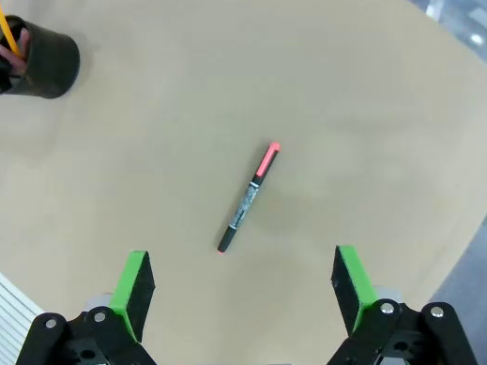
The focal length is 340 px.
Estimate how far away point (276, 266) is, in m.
0.376
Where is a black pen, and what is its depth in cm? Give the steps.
Pixel: (273, 149)
Edges: (220, 251), (276, 143)
Size in pixels = √((276 − 220)² + (251 − 143)²) = 122 px
Physical size ≈ 13.4 cm
Depth = focal length × physical size ÷ size in pixels = 340 × 13.4 ÷ 122 = 37.3 cm
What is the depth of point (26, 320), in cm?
57.2
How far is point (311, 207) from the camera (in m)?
0.365
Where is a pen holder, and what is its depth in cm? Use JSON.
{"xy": [51, 72], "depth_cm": 31.9}
